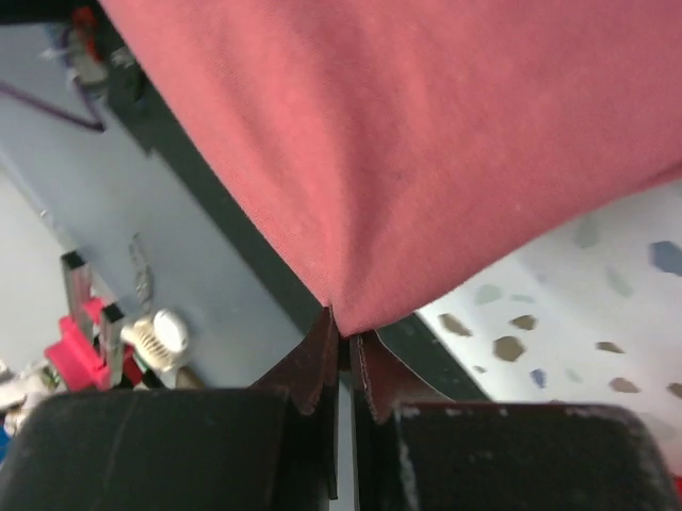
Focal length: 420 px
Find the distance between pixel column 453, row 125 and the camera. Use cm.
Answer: 14.8 cm
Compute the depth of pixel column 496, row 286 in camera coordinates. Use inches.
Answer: 8.0 in
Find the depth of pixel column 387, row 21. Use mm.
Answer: 152 mm
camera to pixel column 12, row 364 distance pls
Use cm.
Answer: 215.5 cm
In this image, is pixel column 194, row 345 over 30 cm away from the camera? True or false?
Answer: True
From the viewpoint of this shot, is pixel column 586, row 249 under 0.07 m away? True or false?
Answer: False
